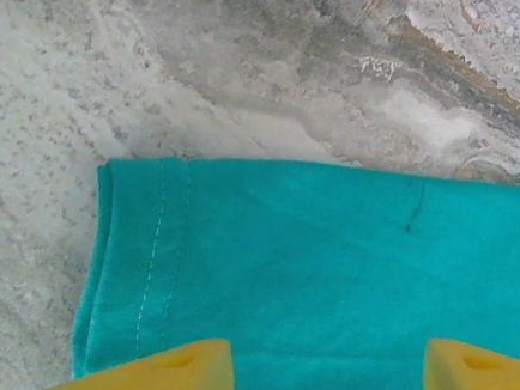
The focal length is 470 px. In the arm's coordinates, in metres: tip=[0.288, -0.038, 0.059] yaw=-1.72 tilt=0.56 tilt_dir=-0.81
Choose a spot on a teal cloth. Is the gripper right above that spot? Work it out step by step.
Teal cloth: at (327, 270)
Spot straight below the gripper: (279, 316)
Error right in the picture ~ 0.013 m
Error up in the picture ~ 0.012 m
Picture right, in the arm's axes = (cos(yaw), sin(yaw)) = (cos(-1.72), sin(-1.72)) = (-0.149, -0.989)
Picture up, in the arm's axes = (-sin(yaw), cos(yaw)) = (0.989, -0.149)
Move = error right * picture right + error up * picture up = 0.013 * (-0.149, -0.989) + 0.012 * (0.989, -0.149) = (0.010, -0.015) m
Goal = tip + move = (0.288, -0.038) + (0.010, -0.015) = (0.298, -0.053) m
Distance to move = sqrt(0.010**2 + (-0.015)**2) = 0.018 m
Lined up (within 0.02 m)? 0.018 < 0.02, so yes
